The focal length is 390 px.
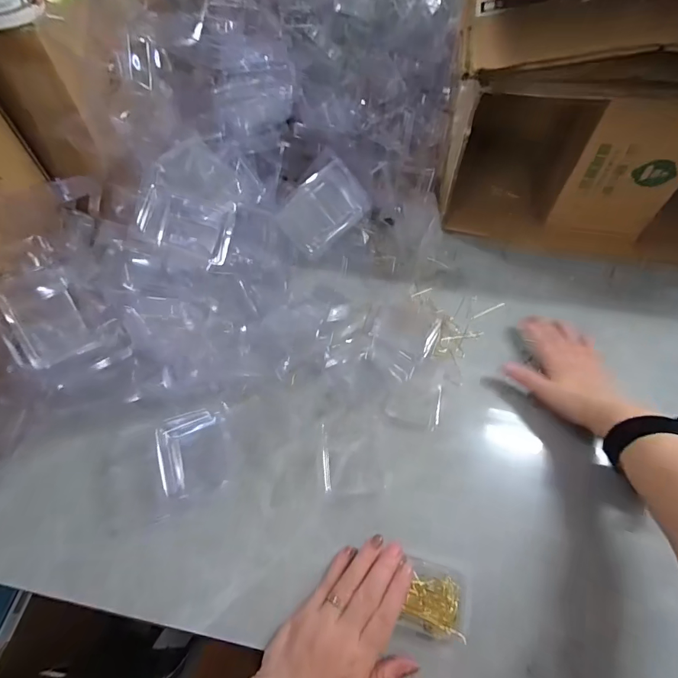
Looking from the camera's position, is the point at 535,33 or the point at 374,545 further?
the point at 535,33

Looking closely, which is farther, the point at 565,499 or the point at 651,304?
the point at 651,304

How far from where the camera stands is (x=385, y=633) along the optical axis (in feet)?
1.028

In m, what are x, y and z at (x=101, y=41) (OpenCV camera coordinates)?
(-0.253, -0.316, 0.420)

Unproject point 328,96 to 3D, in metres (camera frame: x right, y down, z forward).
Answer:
(-0.015, -0.342, 0.557)

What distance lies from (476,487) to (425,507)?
6.0 centimetres

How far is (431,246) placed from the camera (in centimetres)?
59.6

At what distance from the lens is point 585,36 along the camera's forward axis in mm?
390

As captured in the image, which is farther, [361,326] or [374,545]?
[361,326]

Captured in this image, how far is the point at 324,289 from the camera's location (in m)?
0.503

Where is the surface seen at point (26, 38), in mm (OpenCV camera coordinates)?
(-278, -267, 351)

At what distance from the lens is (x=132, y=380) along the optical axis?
0.427 meters

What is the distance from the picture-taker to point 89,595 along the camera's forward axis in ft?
1.160

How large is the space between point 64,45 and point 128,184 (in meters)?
0.127

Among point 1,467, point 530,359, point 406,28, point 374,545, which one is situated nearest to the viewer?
point 374,545

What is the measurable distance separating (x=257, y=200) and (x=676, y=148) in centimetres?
55.3

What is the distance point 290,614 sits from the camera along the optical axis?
0.340 metres

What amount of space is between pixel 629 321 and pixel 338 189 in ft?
1.436

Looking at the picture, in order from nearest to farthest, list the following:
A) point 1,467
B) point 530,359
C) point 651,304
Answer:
point 1,467, point 530,359, point 651,304

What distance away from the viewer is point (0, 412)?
388 millimetres

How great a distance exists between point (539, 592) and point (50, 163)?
0.687 metres

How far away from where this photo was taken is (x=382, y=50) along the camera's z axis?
0.577 metres

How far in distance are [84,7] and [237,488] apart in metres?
0.500
